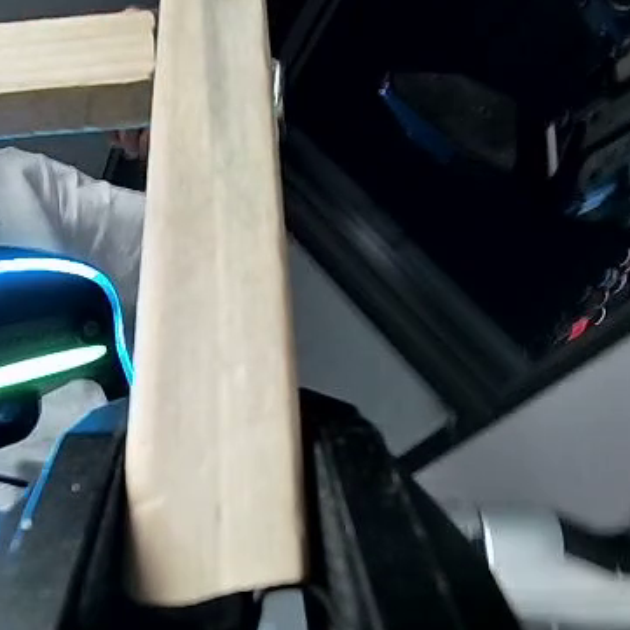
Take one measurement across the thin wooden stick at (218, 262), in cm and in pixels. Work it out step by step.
True size ≈ 2.3 cm
Endpoints: (142, 266), (285, 259)
Size in pixels = √((285 − 142)² + (266 − 259)²) = 143 px
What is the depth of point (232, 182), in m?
0.091
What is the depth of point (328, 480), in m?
0.065
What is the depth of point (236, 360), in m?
0.076
